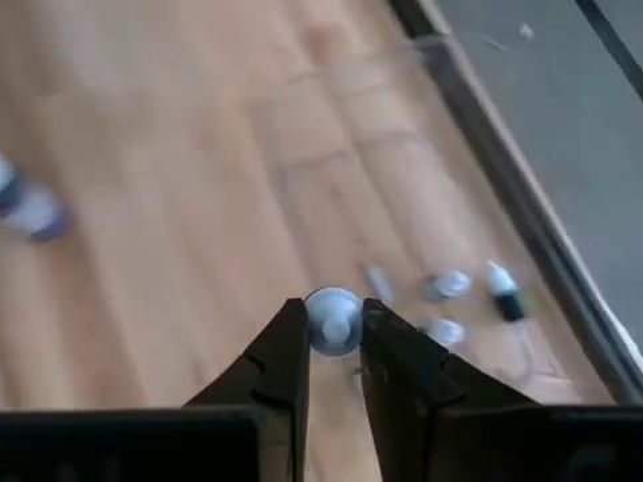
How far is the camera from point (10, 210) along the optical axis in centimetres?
25.3

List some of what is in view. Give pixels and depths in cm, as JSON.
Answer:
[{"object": "small food coloring bottle", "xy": [331, 322], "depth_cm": 10.0}]

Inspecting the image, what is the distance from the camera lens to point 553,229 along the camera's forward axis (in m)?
0.361

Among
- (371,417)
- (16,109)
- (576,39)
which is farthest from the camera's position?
(576,39)

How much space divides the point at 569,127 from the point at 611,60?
0.311 m

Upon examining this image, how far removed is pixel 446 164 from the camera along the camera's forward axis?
378 mm

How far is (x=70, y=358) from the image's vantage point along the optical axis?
0.293m

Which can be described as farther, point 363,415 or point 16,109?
point 16,109

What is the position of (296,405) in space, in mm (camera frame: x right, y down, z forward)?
(-4, 24, 63)

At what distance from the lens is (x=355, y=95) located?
383 millimetres

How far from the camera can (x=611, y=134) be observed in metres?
1.361

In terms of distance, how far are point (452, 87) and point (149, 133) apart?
0.265 metres

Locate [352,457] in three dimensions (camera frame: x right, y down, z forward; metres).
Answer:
(0.022, 0.151, 0.304)

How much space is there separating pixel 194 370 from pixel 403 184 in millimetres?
220

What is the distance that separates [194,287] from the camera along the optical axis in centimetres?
31.9

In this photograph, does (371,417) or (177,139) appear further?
(177,139)

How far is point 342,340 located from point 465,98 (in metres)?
0.347

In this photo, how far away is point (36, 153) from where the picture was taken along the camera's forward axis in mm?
326
